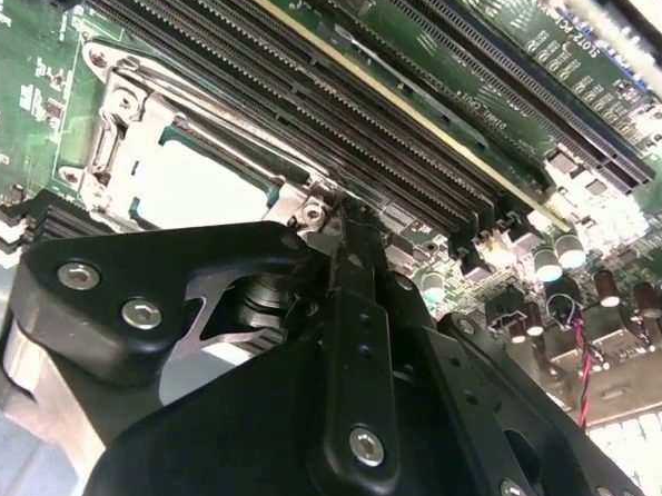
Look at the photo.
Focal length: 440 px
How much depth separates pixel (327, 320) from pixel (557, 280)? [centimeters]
7.3

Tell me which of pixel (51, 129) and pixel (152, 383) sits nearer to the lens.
pixel (152, 383)

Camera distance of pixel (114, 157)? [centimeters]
14.9

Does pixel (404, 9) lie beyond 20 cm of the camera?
No

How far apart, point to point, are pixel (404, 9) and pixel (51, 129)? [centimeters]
12.7

